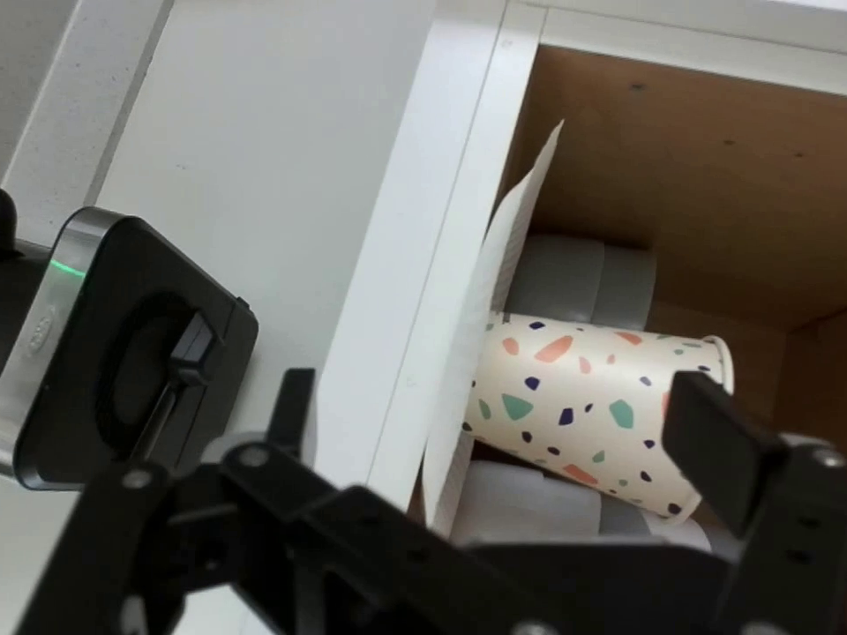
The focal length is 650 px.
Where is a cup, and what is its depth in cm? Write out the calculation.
Location: (570, 391)
Endpoints: (574, 479), (618, 329)
Size in the image = sqrt((618 - 574)**2 + (479 - 329)**2) = 156 px
True size ~ 6.8 cm
Distance from the camera = focal length * true size / size in the image = 650 * 6.8 / 156 = 28.3 cm
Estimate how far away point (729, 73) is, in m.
0.268
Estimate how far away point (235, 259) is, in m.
0.672
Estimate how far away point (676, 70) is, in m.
0.275
